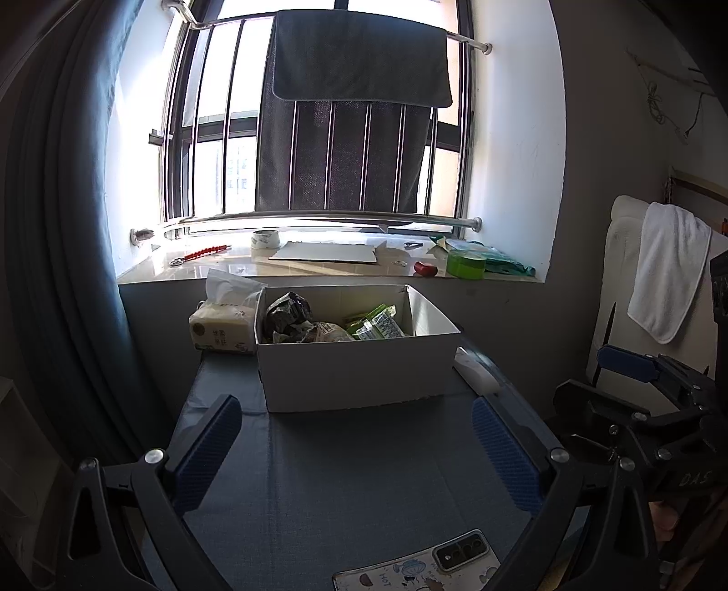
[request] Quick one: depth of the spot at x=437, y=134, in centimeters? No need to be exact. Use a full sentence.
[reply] The spot at x=437, y=134 is at a depth of 90 cm.
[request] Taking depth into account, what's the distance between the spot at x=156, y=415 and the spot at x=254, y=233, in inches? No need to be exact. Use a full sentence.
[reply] The estimated distance from the spot at x=254, y=233 to the spot at x=156, y=415 is 24 in.
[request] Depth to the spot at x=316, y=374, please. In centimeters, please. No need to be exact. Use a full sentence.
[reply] The distance from the camera to the spot at x=316, y=374 is 36 cm.
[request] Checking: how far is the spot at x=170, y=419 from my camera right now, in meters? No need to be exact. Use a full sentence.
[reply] The spot at x=170, y=419 sits 0.66 m from the camera.
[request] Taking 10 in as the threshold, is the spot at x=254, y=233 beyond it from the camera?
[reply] yes
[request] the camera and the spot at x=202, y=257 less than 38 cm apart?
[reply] no
